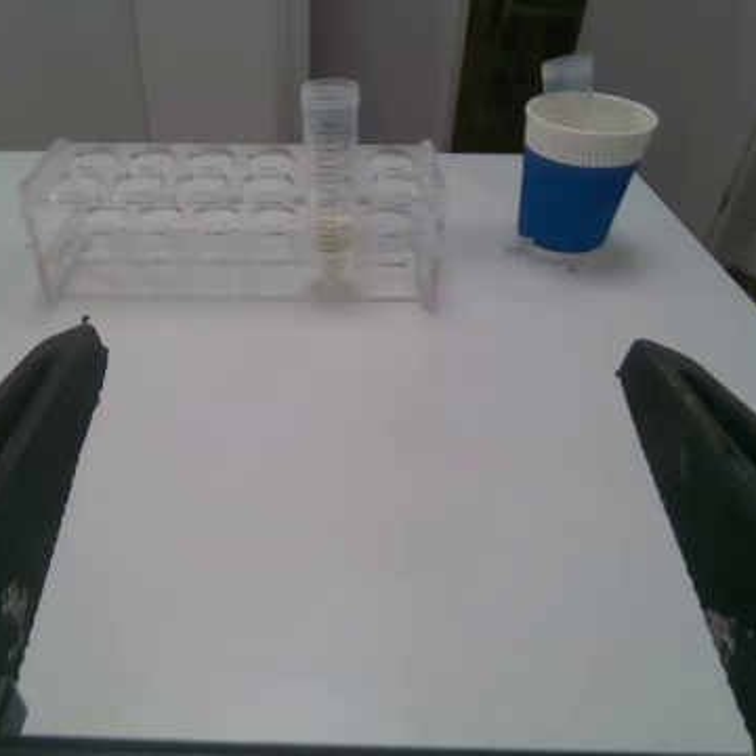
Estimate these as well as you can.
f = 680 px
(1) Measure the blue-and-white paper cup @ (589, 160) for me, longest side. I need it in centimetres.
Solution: about 10.5cm
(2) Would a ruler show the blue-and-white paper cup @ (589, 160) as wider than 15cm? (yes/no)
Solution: no
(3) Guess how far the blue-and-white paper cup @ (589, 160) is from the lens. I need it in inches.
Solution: about 15.9in
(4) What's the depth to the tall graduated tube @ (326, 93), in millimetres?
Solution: about 360mm
